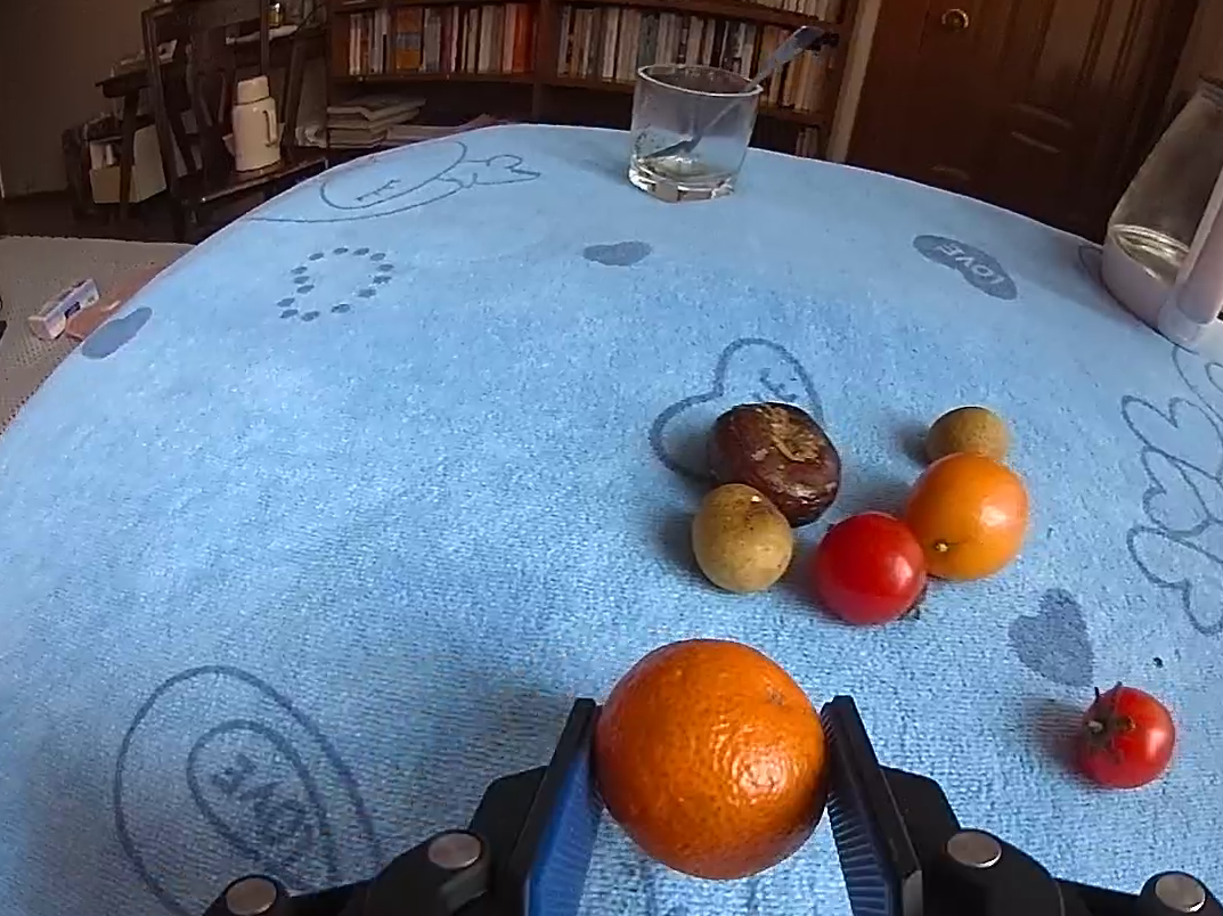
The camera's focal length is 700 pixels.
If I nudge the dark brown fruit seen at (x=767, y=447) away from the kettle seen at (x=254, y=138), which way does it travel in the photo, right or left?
Right
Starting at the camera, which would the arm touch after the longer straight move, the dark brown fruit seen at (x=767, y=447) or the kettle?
The kettle
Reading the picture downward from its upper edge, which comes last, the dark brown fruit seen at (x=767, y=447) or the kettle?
The dark brown fruit
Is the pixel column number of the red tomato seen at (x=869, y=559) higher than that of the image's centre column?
Yes
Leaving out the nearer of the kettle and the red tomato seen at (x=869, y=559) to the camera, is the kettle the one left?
Yes
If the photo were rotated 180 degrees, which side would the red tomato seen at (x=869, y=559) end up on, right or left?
Left
